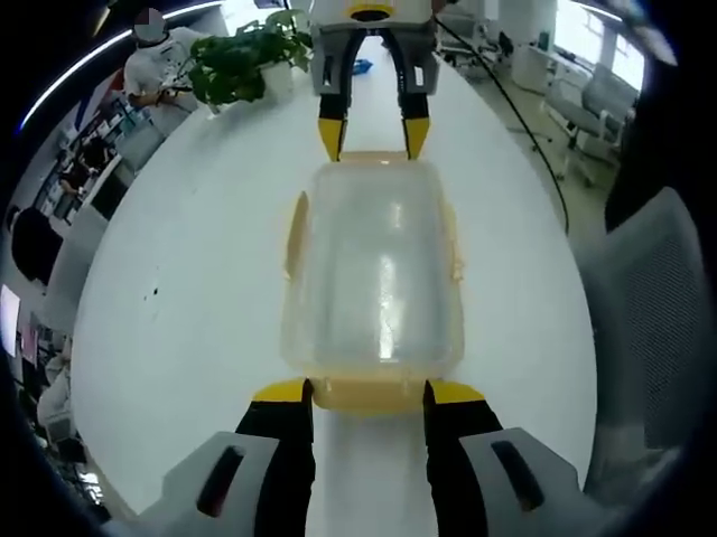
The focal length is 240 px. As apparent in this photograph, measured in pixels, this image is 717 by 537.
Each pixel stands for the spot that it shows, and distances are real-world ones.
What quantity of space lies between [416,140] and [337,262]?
127 millimetres

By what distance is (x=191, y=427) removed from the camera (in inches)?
6.72

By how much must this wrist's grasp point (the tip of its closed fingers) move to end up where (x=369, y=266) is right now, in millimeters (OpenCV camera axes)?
(6, -52, 83)

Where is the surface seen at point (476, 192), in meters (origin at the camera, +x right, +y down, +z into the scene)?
(0.139, -0.095, 0.265)

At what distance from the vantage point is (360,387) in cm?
11.1

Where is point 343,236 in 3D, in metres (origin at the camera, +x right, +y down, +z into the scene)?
(-0.020, -0.029, 0.210)

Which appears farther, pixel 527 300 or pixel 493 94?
pixel 493 94

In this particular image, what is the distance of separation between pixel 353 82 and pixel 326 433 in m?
0.724

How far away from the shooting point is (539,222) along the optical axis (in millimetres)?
235

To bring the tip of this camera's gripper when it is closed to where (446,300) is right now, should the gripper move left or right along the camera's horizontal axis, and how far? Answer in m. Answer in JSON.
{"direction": "right", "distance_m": 0.072}

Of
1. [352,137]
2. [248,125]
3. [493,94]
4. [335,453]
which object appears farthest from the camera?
[493,94]

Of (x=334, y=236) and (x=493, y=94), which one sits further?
(x=493, y=94)

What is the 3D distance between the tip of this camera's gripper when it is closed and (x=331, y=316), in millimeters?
78

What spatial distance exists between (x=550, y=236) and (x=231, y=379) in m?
0.397

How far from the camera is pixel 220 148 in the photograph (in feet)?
1.393

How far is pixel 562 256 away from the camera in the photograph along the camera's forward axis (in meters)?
0.211

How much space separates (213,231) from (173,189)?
27.0cm

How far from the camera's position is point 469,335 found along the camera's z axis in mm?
193

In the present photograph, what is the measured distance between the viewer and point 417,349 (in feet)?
0.594

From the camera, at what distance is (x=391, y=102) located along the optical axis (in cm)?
40.2

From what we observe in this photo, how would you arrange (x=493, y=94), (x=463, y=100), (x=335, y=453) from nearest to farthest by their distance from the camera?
(x=335, y=453), (x=463, y=100), (x=493, y=94)

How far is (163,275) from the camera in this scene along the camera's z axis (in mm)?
275

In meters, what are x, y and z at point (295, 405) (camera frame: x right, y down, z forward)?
(-0.028, 0.054, 0.080)

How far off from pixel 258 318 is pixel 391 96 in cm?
49.7

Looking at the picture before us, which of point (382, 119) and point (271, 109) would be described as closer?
point (382, 119)

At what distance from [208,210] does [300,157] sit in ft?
0.575

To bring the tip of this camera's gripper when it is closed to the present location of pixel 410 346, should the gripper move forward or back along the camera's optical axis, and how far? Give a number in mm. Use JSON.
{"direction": "forward", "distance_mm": 58}
